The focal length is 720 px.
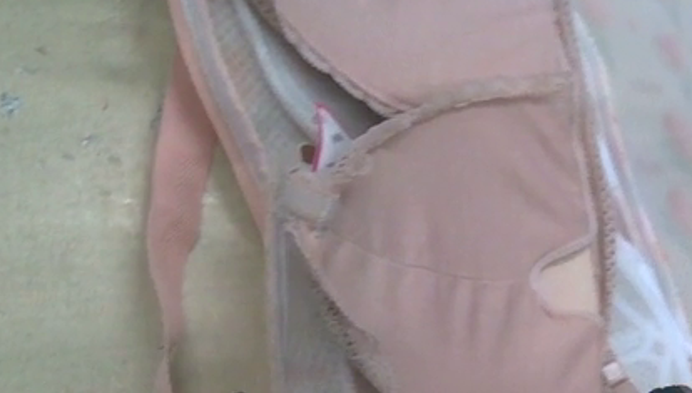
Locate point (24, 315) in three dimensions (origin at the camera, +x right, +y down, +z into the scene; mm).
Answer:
(-89, 35, 224)

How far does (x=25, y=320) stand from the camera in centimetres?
22.3

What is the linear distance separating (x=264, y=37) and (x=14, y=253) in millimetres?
99

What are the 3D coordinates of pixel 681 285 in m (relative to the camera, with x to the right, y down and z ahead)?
(0.160, 0.041, 0.319)

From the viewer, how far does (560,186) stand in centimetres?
25.5

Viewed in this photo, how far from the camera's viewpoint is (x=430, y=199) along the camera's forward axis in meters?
0.23

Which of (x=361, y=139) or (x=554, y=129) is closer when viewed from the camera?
(x=361, y=139)

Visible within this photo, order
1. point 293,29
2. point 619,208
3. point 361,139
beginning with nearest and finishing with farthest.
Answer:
point 361,139 < point 293,29 < point 619,208

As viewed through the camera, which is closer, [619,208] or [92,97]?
[92,97]

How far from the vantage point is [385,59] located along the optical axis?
253mm

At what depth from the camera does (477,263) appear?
240mm

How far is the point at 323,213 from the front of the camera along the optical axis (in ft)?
0.62

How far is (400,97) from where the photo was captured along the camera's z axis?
0.819ft

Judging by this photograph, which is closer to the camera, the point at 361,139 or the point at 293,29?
the point at 361,139

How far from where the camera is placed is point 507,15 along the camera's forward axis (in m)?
0.27

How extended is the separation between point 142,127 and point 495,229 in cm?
12.1

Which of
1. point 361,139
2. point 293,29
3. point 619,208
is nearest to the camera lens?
point 361,139

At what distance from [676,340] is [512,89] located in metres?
0.13

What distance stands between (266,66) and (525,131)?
3.52 inches

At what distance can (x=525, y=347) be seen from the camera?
0.770 ft

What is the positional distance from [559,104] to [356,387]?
0.417 ft

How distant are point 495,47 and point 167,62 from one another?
113mm

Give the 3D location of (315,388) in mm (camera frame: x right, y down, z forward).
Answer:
(-9, 56, 211)
